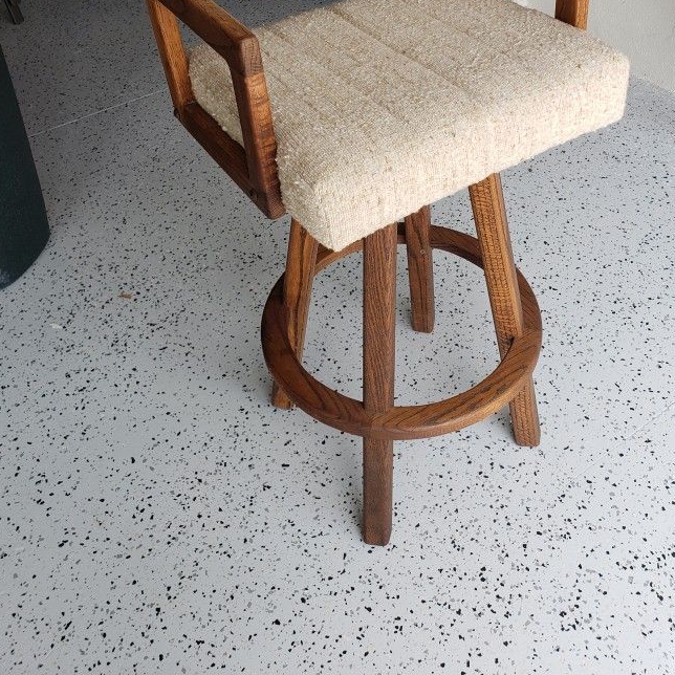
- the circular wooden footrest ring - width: 0.38 metres
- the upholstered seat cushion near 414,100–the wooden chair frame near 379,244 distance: 0.22 metres
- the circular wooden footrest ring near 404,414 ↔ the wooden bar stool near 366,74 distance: 0.48 metres
